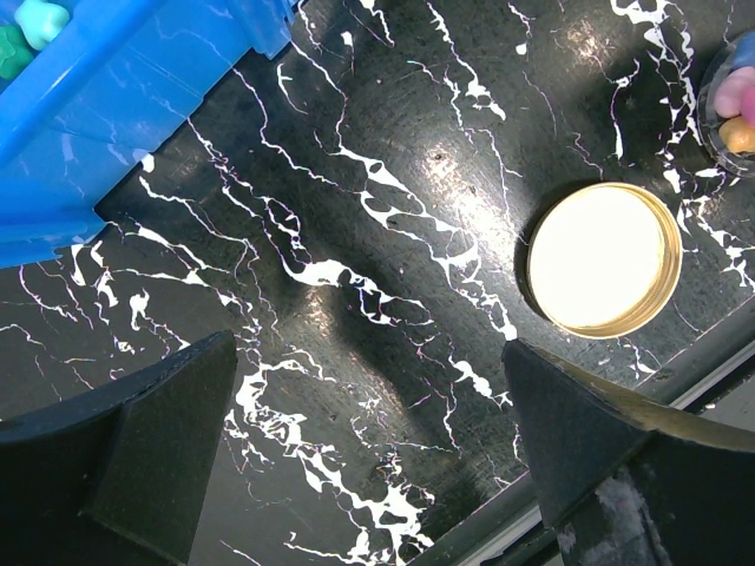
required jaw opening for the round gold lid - 3.4 inches
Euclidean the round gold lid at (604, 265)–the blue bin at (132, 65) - 9.7 inches
